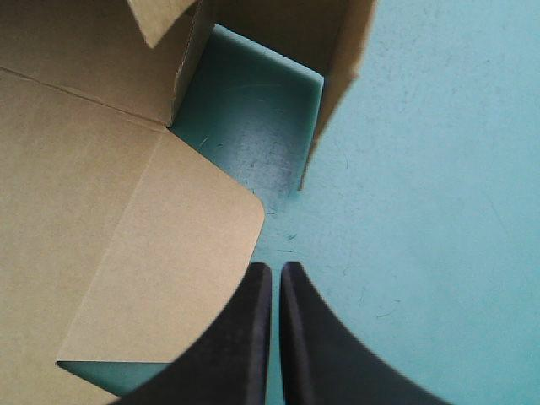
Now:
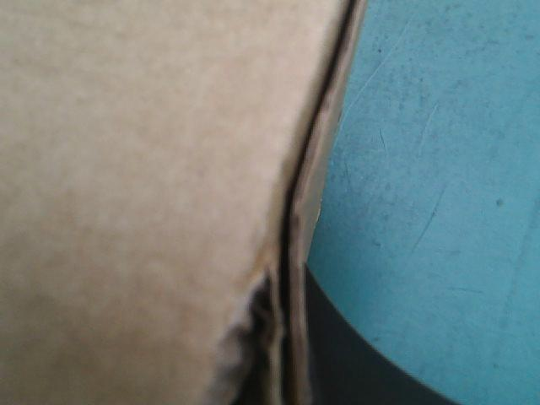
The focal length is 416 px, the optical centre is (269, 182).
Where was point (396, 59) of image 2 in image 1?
out of view
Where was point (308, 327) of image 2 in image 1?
on the gripper
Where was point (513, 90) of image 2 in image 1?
out of view
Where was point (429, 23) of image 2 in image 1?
out of view
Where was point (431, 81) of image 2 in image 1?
out of view
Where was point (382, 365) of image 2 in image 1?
on the gripper
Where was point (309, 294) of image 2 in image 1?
on the gripper
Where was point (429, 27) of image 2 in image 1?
out of view
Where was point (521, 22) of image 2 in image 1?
out of view
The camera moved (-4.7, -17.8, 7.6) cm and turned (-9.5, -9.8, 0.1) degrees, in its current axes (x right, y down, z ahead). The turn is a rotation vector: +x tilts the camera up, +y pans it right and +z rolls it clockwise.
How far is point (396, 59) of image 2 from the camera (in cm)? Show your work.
Match in image 1: out of view, so can't triangulate
Depth ≈ 25.9 cm
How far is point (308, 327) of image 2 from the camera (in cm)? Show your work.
Match in image 1: it moves with the camera, so can't triangulate
Depth ≈ 8.4 cm
